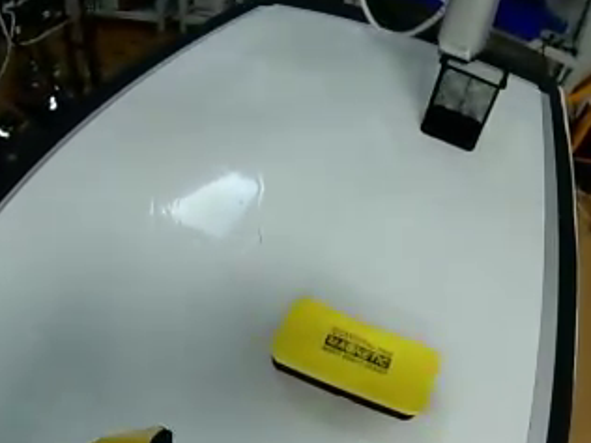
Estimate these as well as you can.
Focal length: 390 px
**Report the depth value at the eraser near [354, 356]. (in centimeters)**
Around 25 cm.

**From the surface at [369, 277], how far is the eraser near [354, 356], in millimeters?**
Around 85 mm.

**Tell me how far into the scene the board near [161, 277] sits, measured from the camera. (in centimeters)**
Around 31 cm.

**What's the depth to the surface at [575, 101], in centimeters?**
Around 161 cm.

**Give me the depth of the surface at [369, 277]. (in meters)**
Around 0.32 m.

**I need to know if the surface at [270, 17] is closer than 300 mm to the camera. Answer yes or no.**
No.

